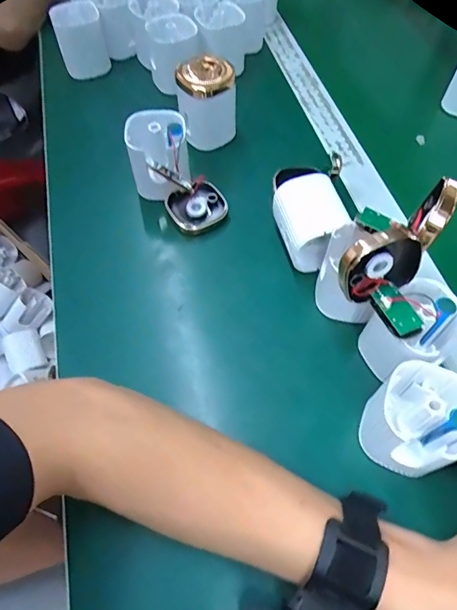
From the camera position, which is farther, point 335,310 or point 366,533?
point 335,310

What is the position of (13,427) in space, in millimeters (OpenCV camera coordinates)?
(-114, 65, 228)

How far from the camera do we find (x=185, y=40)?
474 mm

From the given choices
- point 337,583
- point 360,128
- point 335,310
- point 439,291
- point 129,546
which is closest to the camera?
point 337,583

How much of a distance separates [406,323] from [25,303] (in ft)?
2.062

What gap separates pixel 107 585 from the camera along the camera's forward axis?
0.265 metres

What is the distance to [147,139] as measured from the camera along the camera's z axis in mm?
386

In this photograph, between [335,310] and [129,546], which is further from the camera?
[335,310]

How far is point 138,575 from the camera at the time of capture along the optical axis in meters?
0.269

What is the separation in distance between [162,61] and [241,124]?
122 millimetres

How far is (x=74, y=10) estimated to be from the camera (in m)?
0.490

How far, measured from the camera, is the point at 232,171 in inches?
18.67

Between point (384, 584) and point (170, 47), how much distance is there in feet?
1.691

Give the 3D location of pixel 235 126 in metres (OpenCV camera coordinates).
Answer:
(0.008, -0.194, 0.465)

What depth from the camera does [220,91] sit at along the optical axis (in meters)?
0.421

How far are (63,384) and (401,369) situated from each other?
0.702 feet

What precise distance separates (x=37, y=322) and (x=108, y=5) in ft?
1.552

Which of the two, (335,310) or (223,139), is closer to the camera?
(335,310)

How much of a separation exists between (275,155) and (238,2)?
20.2 cm

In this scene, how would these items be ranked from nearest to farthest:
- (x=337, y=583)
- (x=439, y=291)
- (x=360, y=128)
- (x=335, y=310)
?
(x=337, y=583) < (x=439, y=291) < (x=335, y=310) < (x=360, y=128)

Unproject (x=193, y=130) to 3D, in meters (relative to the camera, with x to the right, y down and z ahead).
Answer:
(-0.036, -0.179, 0.439)

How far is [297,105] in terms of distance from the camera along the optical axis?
50.0 cm

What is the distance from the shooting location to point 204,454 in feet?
0.811
